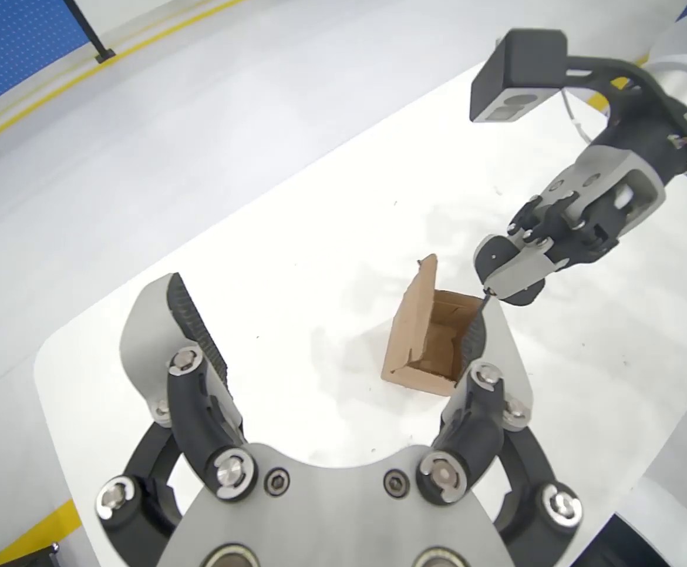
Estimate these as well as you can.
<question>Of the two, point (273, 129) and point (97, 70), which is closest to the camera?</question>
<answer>Point (273, 129).</answer>
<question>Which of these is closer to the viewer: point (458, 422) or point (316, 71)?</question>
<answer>Point (458, 422).</answer>
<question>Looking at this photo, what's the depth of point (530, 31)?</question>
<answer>0.14 m.</answer>
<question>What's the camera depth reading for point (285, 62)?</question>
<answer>1.71 m.</answer>
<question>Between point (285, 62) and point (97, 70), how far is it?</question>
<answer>1.36 m.</answer>
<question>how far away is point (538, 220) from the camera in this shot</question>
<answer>0.22 m.</answer>
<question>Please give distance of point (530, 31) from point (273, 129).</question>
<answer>1.59 m.</answer>
